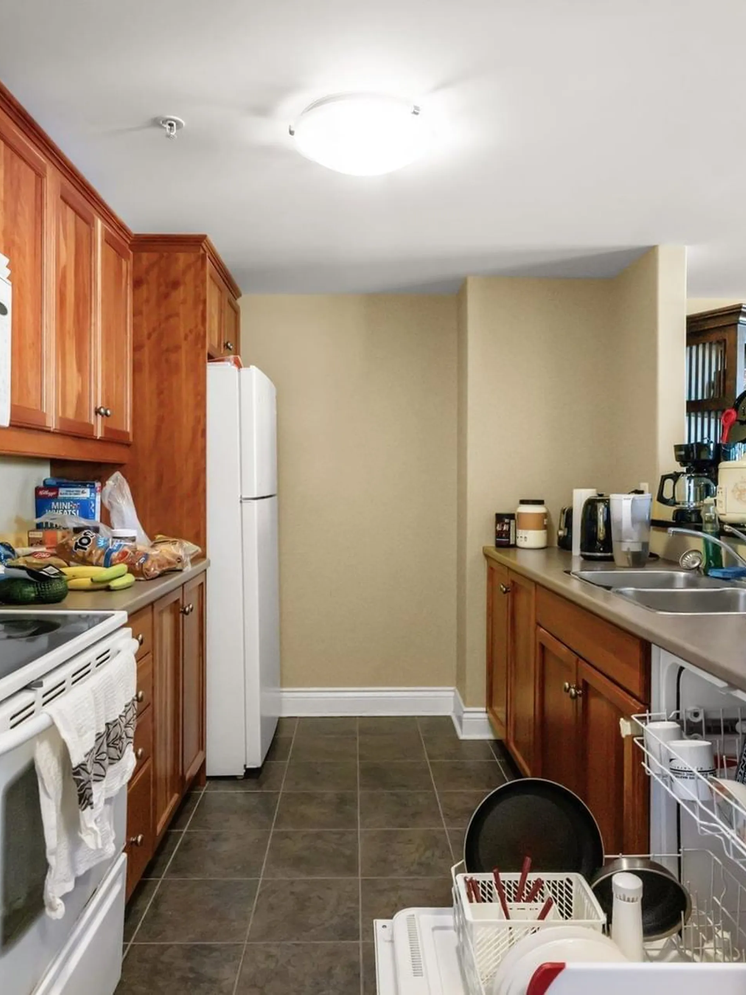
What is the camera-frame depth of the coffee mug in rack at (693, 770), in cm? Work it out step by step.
Opposite edges: (690, 739), (690, 800)
Actual size parallel to the image plane ≈ 9.9 cm
Size in the image = 800 - 739 = 61 px
Focal length ≈ 680 px
Depth = focal length * actual size / size in the image = 680 * 9.9 / 61 = 110.4 cm
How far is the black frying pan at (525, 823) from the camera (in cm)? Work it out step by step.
Opposite edges: (464, 843), (602, 843)
Actual size parallel to the image plane ≈ 28.9 cm
Size in the image = 602 - 464 = 138 px
Depth = focal length * actual size / size in the image = 680 * 28.9 / 138 = 142.4 cm
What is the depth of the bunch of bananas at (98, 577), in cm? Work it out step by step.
Opposite edges: (66, 579), (135, 576)
Actual size parallel to the image plane ≈ 21.2 cm
Size in the image = sqrt((135 - 66)^2 + (579 - 576)^2) = 69 px
Depth = focal length * actual size / size in the image = 680 * 21.2 / 69 = 208.9 cm
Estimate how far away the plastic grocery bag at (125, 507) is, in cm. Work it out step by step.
Opposite edges: (115, 471), (143, 544)
Actual size parallel to the image plane ≈ 30.8 cm
Size in the image = sqrt((143 - 115)^2 + (544 - 471)^2) = 78 px
Depth = focal length * actual size / size in the image = 680 * 30.8 / 78 = 268.5 cm
